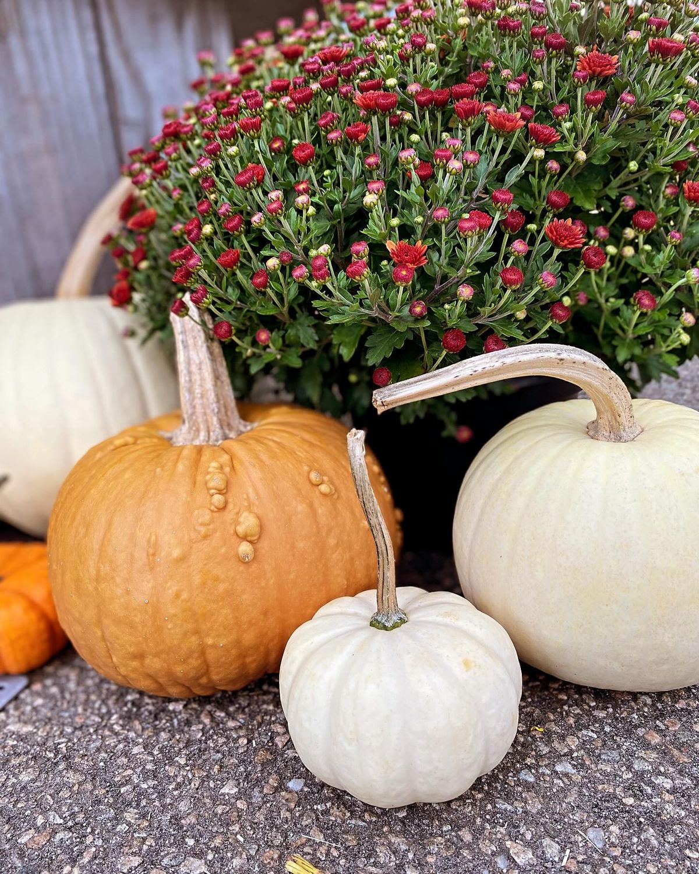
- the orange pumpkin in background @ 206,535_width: 17.5 centimetres.
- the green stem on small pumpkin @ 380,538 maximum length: 9.4 centimetres.
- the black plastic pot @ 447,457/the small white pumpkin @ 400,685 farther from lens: The black plastic pot.
